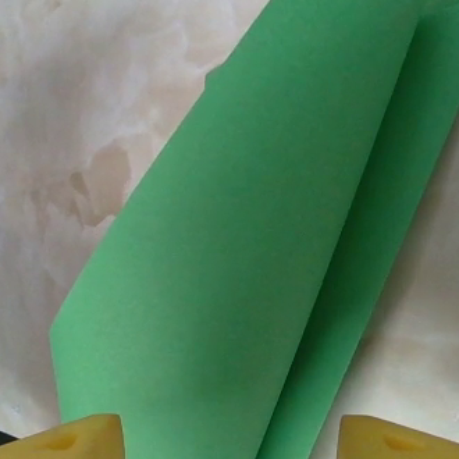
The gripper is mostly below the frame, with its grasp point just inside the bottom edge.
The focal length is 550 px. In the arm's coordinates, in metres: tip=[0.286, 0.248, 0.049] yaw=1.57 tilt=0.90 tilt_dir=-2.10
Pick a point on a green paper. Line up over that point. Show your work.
Green paper: at (210, 324)
Spot straight below the gripper: (360, 392)
Error right in the image ~ -0.010 m
Error up in the image ~ 0.018 m
Image right, in the arm's axes = (cos(yaw), sin(yaw)) = (cos(1.57), sin(1.57)) = (0.001, 1.000)
Image up, in the arm's axes = (-sin(yaw), cos(yaw)) = (-1.000, 0.001)
Move = error right * image right + error up * image up = -0.010 * (0.001, 1.000) + 0.018 * (-1.000, 0.001) = (-0.018, -0.010) m
New position = tip + move = (0.286, 0.248) + (-0.018, -0.010) = (0.268, 0.238) m
Length of the move = sqrt((-0.018)**2 + (-0.010)**2) = 0.021 m
Lined up before the move (within 0.02 m)? 0.021 >= 0.02, so no
